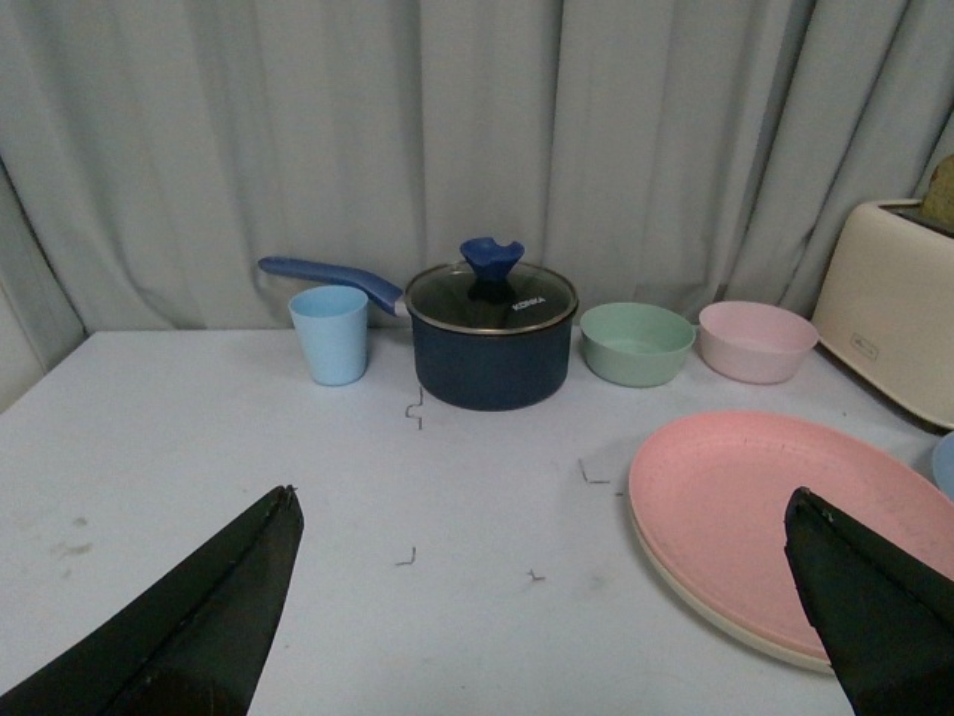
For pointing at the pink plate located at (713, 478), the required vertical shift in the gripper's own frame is down.
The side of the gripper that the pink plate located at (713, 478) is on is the right.
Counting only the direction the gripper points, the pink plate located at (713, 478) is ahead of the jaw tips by 28.4 cm.
